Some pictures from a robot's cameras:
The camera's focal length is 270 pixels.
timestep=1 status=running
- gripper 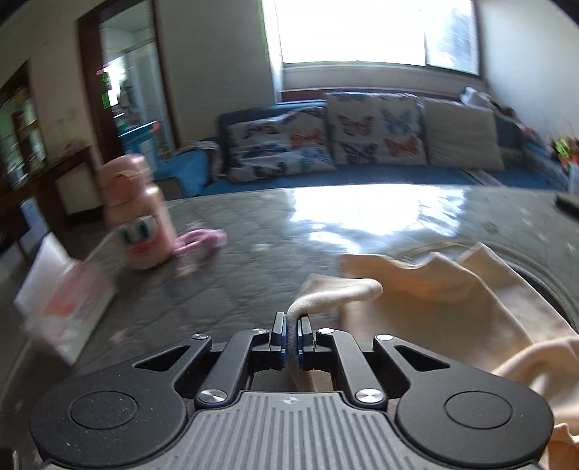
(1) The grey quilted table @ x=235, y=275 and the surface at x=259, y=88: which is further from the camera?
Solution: surface at x=259, y=88
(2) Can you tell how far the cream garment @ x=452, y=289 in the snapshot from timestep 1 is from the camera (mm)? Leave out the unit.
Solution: 227
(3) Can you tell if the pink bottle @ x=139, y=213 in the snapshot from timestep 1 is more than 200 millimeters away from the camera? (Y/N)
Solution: Y
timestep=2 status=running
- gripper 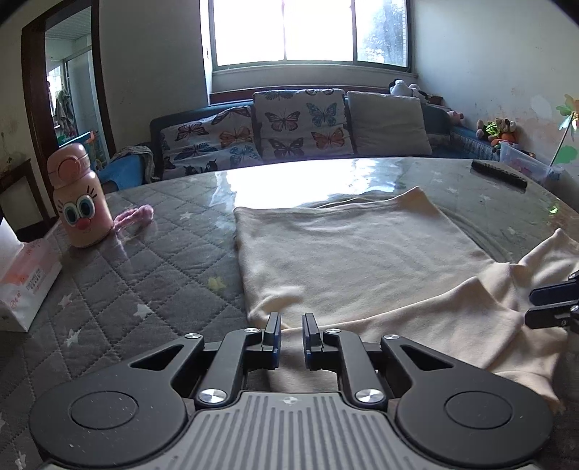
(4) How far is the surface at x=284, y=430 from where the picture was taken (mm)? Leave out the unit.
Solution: 50
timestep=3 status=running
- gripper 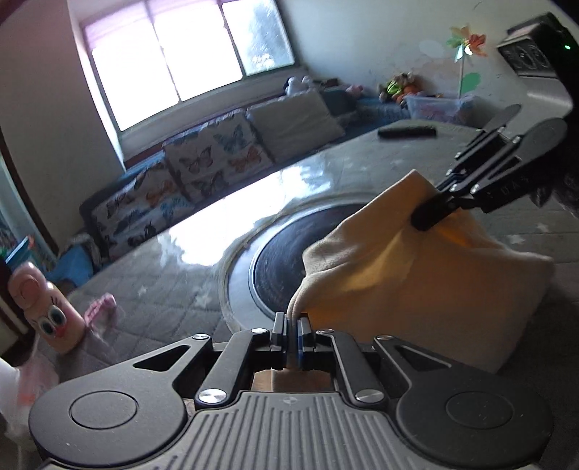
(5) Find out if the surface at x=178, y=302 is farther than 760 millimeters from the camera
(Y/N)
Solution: N
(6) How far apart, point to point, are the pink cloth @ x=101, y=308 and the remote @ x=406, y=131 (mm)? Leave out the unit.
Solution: 776
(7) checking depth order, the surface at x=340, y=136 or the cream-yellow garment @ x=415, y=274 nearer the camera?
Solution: cream-yellow garment @ x=415, y=274
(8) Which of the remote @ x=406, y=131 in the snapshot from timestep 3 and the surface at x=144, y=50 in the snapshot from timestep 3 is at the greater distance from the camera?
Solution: surface at x=144, y=50 in the snapshot from timestep 3
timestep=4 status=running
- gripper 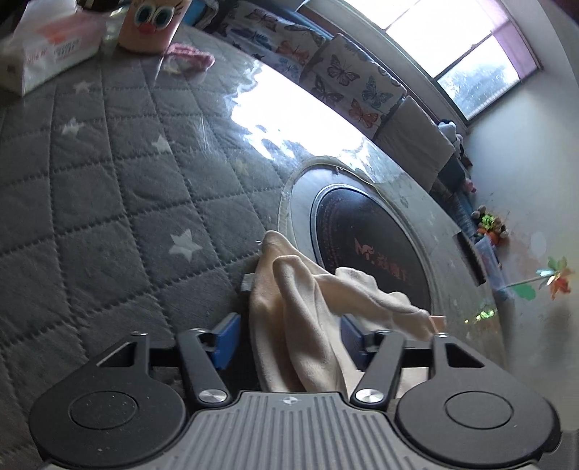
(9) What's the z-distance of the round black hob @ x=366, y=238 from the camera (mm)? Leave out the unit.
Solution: 328
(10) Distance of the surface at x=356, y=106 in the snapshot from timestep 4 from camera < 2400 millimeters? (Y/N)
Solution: Y
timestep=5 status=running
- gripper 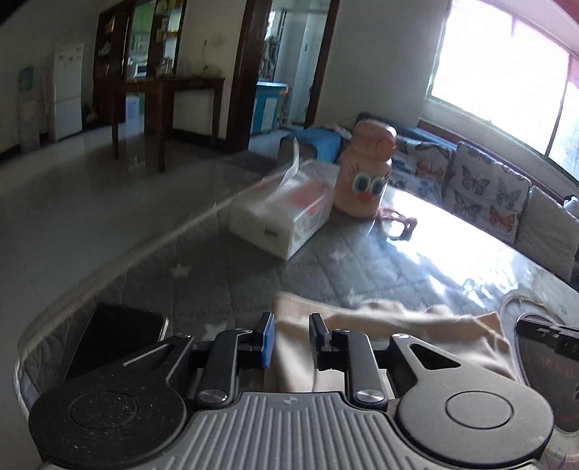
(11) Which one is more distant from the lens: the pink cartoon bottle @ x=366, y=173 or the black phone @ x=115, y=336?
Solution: pink cartoon bottle
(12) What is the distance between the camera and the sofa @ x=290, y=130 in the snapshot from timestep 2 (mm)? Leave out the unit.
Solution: 1594
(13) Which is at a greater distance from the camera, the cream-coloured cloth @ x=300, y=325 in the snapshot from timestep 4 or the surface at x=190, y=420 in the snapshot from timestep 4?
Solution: cream-coloured cloth @ x=300, y=325 in the snapshot from timestep 4
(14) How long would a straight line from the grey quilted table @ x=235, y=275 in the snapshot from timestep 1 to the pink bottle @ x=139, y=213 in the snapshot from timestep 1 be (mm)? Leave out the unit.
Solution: 142
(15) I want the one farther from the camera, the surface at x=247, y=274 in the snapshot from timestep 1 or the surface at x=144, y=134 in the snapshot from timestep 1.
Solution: surface at x=144, y=134 in the snapshot from timestep 1
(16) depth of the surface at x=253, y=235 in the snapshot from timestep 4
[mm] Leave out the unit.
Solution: 215
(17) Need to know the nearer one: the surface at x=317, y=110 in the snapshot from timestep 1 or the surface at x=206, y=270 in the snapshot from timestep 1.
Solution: surface at x=206, y=270 in the snapshot from timestep 1
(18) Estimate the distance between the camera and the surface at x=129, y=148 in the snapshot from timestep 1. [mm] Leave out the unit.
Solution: 2461
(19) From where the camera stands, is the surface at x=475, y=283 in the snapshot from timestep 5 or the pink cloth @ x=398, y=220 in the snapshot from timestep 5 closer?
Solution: surface at x=475, y=283 in the snapshot from timestep 5
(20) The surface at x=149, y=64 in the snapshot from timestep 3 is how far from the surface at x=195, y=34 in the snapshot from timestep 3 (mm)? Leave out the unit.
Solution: 564
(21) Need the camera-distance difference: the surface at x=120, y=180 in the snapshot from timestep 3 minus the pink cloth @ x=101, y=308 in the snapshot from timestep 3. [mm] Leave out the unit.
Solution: 1150
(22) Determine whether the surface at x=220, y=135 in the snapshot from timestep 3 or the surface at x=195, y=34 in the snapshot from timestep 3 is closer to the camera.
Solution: surface at x=220, y=135 in the snapshot from timestep 3
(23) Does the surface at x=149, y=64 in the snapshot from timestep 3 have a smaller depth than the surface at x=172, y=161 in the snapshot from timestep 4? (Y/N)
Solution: N
